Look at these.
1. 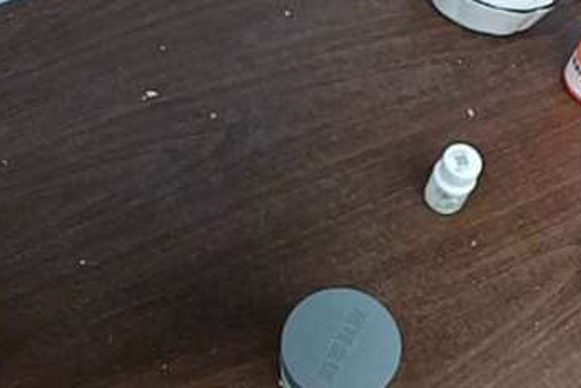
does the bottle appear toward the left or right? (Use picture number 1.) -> right
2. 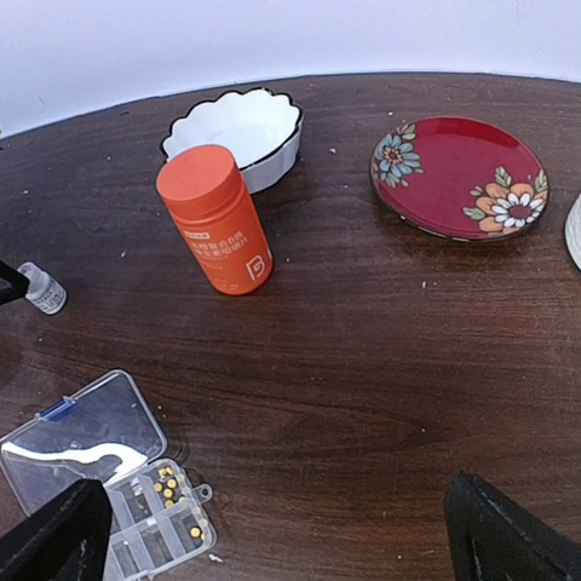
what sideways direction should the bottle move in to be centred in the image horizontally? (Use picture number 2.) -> right
